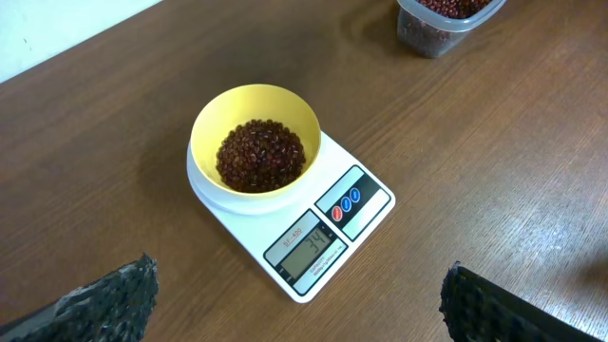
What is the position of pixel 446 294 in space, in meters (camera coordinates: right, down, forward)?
(0.046, 0.040, 0.100)

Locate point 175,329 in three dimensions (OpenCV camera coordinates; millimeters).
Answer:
(-121, 148, 287)

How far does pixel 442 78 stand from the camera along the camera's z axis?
0.44 meters

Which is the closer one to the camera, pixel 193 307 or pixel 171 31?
pixel 193 307

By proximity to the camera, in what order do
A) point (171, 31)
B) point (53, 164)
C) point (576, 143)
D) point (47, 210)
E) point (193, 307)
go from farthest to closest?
1. point (171, 31)
2. point (576, 143)
3. point (53, 164)
4. point (47, 210)
5. point (193, 307)

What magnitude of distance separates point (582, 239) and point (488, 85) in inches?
8.78

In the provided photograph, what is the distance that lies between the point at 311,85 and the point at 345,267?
242 mm

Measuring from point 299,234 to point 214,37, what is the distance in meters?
0.33

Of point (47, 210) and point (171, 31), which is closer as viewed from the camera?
point (47, 210)

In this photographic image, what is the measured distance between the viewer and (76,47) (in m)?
0.44

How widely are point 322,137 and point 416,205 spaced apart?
13.2cm

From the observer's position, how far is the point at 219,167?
0.31 metres

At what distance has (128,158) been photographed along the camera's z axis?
0.37 m

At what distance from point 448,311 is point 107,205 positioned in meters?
0.36

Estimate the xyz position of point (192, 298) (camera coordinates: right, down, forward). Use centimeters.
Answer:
(-10.9, 12.4, 29.9)

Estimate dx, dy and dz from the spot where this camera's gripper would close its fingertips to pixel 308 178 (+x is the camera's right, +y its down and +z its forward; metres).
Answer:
(0.005, -0.027, 0.213)

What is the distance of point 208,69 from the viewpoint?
1.413 ft

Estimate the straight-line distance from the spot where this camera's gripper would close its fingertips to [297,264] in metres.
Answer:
0.21

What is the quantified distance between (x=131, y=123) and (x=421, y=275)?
0.38 metres

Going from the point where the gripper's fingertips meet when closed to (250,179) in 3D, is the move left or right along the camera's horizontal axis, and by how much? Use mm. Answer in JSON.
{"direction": "left", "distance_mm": 53}

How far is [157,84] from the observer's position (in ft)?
1.37

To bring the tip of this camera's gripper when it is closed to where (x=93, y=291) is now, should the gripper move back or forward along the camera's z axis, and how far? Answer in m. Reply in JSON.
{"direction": "back", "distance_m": 0.024}

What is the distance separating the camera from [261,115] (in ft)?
1.10

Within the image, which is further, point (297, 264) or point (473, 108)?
point (473, 108)

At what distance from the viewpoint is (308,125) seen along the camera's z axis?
0.31 metres

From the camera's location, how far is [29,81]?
414 mm

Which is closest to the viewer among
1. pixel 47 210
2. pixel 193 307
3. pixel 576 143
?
pixel 193 307
